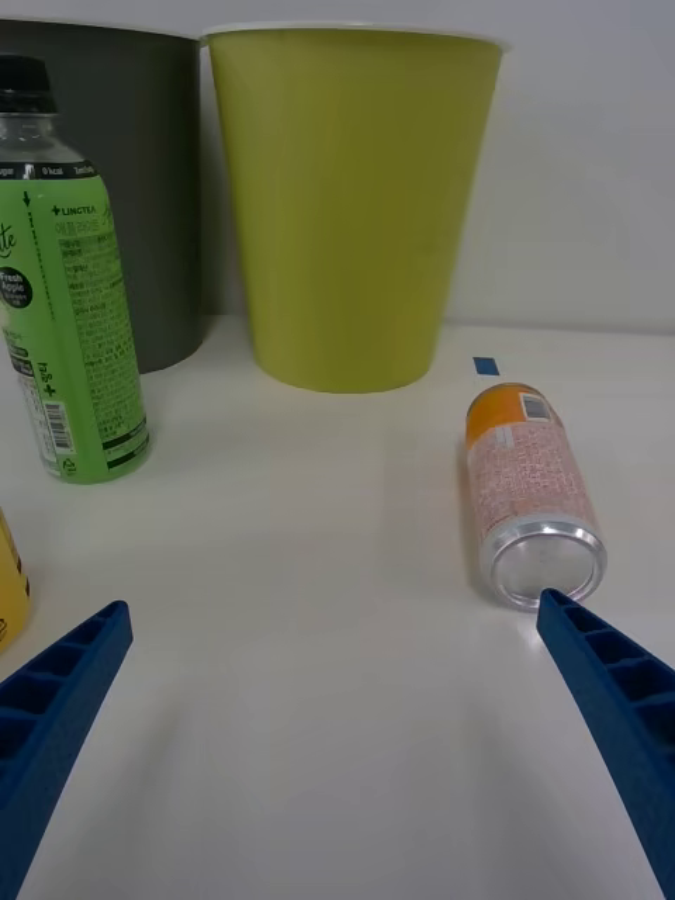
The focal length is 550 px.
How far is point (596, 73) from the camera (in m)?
0.45
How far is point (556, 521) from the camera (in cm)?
22.6
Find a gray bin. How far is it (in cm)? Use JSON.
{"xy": [139, 110], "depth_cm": 34.9}
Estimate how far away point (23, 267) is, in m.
0.25
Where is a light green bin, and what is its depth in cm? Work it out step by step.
Location: (350, 186)
Endpoints: (326, 390), (357, 27)
Size in pixels = sqrt((357 - 326)**2 + (390 - 27)**2) = 364 px
True size ~ 22.6 cm
Depth = focal length * true size / size in pixels = 550 * 22.6 / 364 = 34.1 cm
